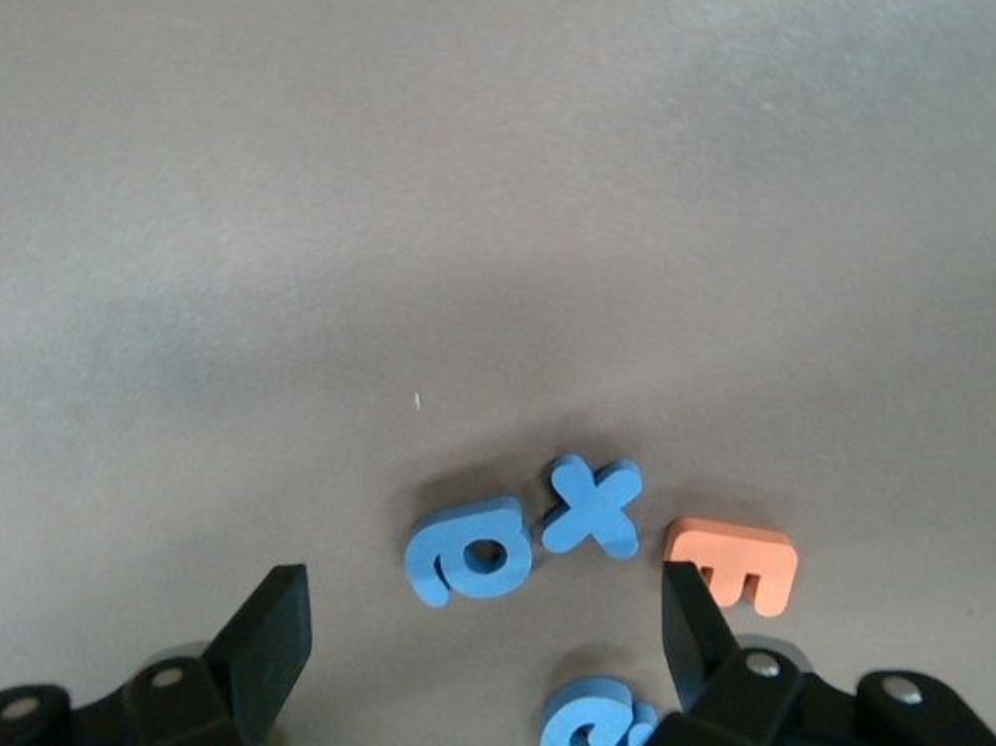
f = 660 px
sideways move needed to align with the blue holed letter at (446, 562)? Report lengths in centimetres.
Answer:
left by 1.0 centimetres
